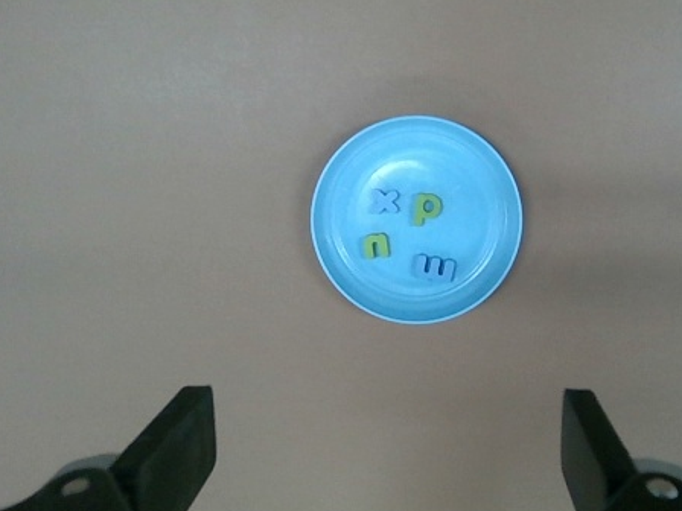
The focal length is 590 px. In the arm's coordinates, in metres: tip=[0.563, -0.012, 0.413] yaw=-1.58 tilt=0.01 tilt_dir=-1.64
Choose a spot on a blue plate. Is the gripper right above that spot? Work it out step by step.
Blue plate: at (416, 221)
Where the gripper would land: (409, 225)
Offset right in the image ≈ 0.008 m
Offset up in the image ≈ 0.004 m
Image right, in the arm's axes = (cos(yaw), sin(yaw)) = (cos(-1.58), sin(-1.58)) = (-0.009, -1.000)
Image up, in the arm's axes = (-sin(yaw), cos(yaw)) = (1.000, -0.009)
Move = offset right × image right + offset up × image up = 0.008 × (-0.009, -1.000) + 0.004 × (1.000, -0.009) = (0.004, -0.008) m
Goal = tip + move = (0.563, -0.012) + (0.004, -0.008) = (0.567, -0.020) m
Distance to move = √(0.004² + (-0.008)²) = 0.009 m
Lined up (within 0.02 m)? 0.009 < 0.02, so yes
